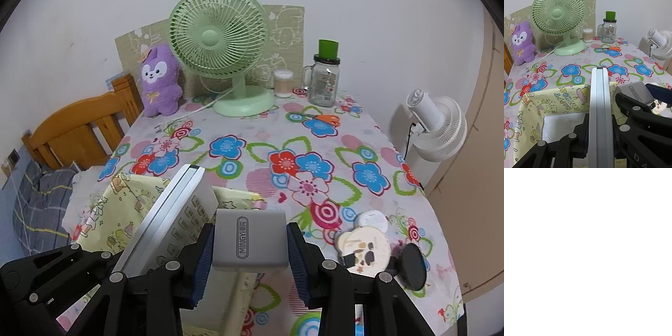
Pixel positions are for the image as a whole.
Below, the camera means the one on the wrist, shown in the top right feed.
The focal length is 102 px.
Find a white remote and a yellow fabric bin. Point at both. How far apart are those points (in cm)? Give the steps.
White remote: at (601, 115), depth ≈ 8.9 cm
Yellow fabric bin: at (535, 106), depth ≈ 19.0 cm
Gap across the image ≈ 14.3 cm
Depth gap = 19.0 − 8.9 = 10.1 cm
Straight-line distance = √(gap across the image² + depth gap²) = √(14.3² + 10.1²) = 17.5 cm
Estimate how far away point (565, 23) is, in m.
0.298
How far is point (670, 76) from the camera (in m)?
0.366
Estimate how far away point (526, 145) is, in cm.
12.9
